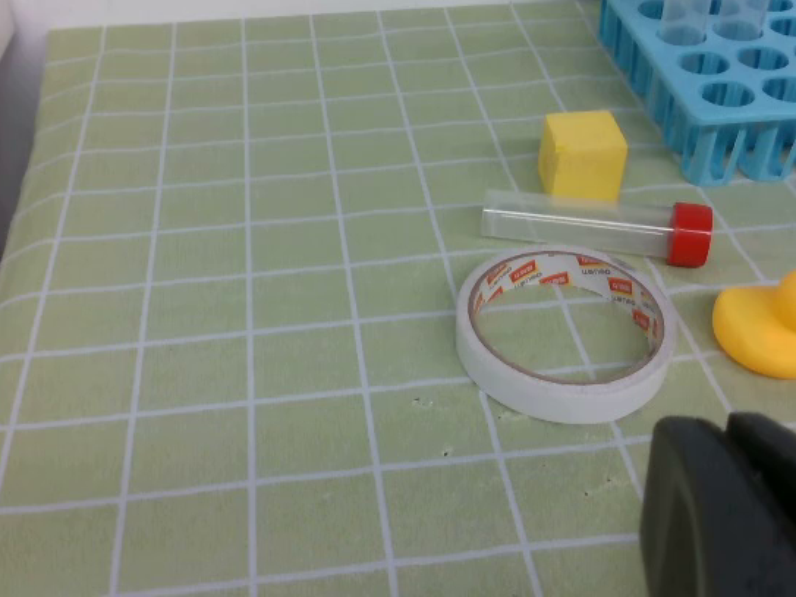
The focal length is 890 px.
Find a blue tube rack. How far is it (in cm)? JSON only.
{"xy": [770, 69], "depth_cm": 49.7}
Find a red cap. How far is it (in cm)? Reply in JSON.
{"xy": [692, 235], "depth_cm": 42.2}
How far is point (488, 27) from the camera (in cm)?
63.4
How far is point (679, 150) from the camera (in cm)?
50.4
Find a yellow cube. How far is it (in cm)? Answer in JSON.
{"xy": [579, 156], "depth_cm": 45.4}
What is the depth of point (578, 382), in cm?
37.9
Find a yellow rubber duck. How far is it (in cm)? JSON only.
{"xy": [783, 319], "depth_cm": 37.0}
